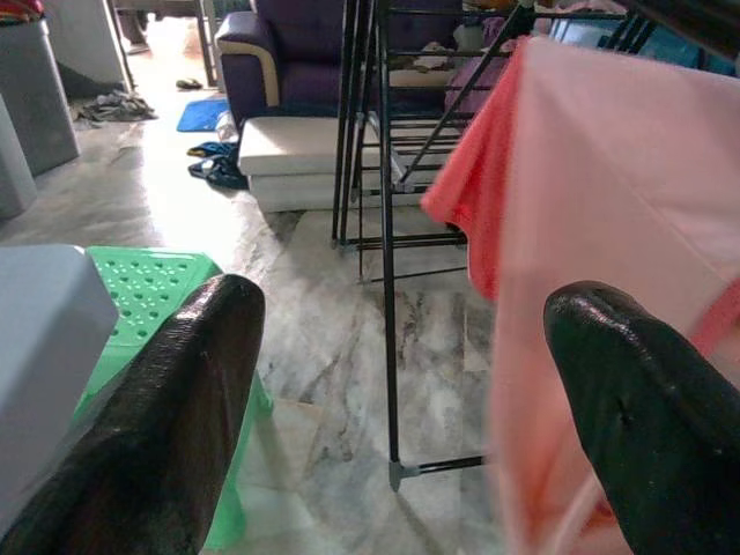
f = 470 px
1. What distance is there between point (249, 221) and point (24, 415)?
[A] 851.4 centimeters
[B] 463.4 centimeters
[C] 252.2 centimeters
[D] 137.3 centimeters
[D]
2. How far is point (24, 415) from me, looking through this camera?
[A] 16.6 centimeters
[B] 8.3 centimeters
[A]
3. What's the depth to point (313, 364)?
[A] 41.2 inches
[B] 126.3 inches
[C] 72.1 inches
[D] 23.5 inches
[A]
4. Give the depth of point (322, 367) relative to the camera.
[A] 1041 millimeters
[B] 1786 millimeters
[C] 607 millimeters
[A]
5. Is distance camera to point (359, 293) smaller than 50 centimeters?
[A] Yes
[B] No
[B]
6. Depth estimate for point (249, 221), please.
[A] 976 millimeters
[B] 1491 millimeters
[B]
